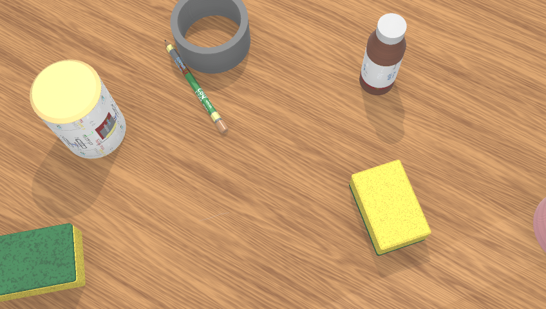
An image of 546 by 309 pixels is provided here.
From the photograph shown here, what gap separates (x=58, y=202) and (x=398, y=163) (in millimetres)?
388

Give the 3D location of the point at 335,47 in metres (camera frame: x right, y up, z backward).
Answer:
(0.078, 0.134, -0.758)

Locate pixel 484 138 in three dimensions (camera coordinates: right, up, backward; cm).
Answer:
(24.8, 1.8, -70.9)

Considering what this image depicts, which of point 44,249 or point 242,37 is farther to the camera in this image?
point 242,37

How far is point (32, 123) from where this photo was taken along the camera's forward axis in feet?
2.40

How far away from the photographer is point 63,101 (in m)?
0.62

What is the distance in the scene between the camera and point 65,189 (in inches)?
27.56

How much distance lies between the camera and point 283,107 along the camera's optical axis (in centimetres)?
73.0

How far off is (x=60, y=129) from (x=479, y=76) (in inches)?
19.27

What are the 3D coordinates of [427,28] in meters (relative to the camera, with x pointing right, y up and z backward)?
(0.195, 0.160, -0.764)

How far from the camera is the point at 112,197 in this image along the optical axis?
2.281ft

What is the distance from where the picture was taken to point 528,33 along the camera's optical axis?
75.7 centimetres

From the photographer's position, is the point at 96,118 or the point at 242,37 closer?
the point at 96,118

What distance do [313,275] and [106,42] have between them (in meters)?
0.39

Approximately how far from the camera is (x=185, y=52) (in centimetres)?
71.9

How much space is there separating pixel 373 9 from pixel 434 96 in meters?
0.14

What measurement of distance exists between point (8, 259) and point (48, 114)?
6.27 inches

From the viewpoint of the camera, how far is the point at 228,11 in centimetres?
76.3

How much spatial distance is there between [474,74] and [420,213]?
0.677ft

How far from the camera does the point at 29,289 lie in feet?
2.05
